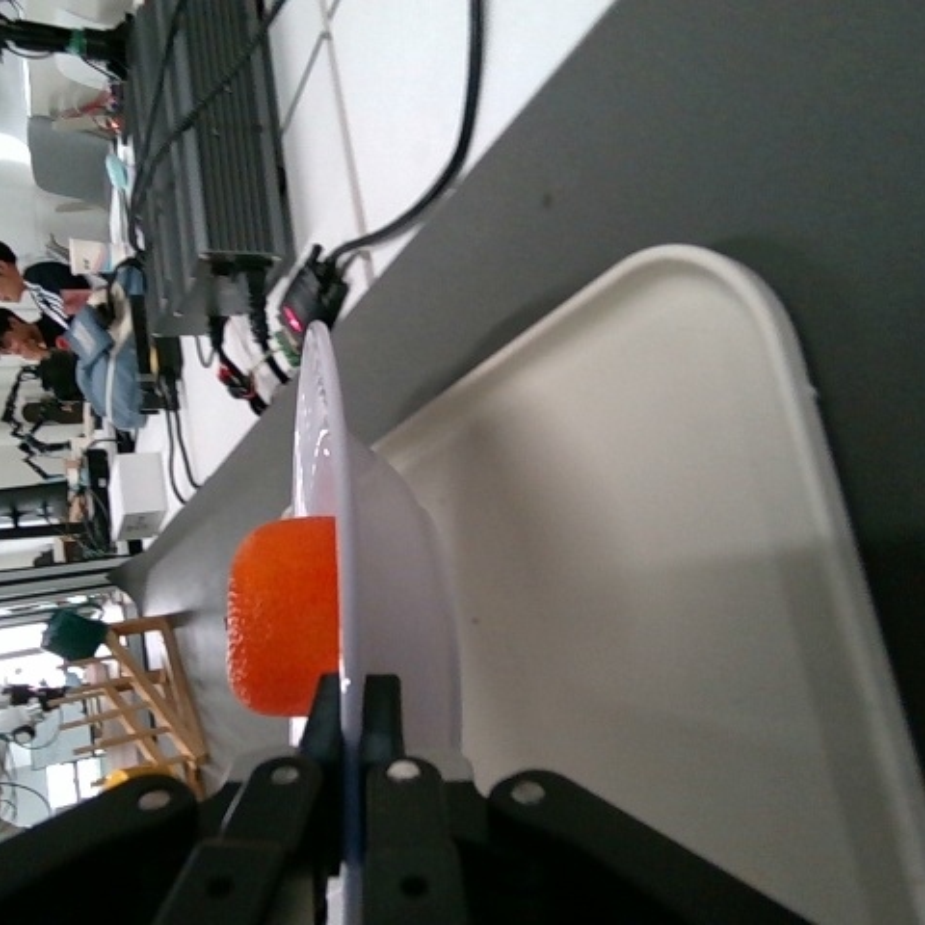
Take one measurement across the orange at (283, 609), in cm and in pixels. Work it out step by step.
Actual size ≈ 5.7 cm
Edges: (283, 521), (283, 715)
Size in the image = 715 − 521 = 194 px
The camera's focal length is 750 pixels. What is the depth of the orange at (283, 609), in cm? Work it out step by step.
Distance from the camera = focal length × actual size / size in the image = 750 × 5.7 / 194 = 22.0 cm
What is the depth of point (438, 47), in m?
0.294
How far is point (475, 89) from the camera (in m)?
0.269
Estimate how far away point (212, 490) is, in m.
0.734
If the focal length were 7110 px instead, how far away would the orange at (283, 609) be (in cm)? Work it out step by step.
Distance from the camera = focal length × actual size / size in the image = 7110 × 5.7 / 194 = 208.9 cm
